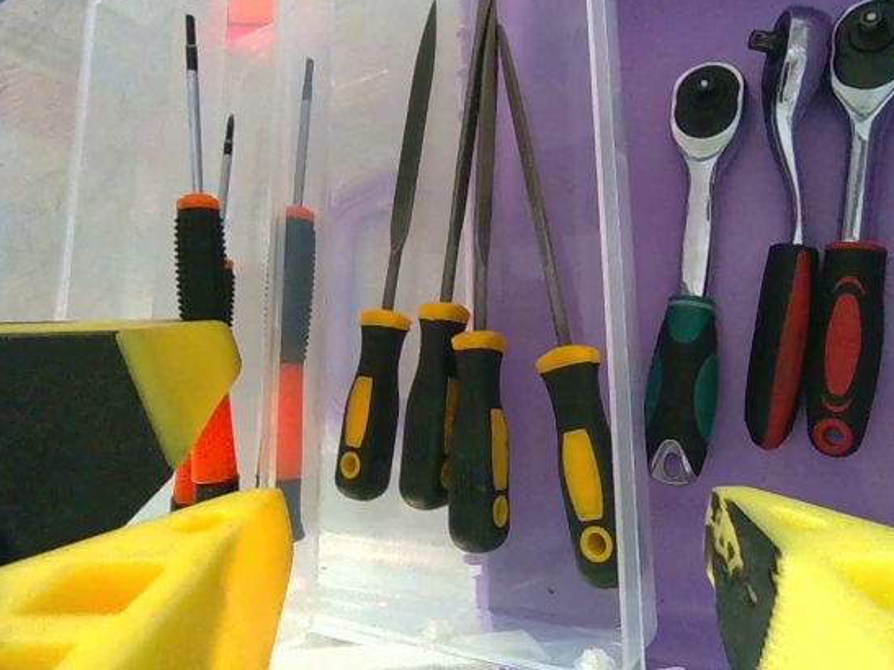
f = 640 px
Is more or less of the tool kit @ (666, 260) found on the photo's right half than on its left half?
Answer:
more
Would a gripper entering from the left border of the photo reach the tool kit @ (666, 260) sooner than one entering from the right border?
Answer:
no
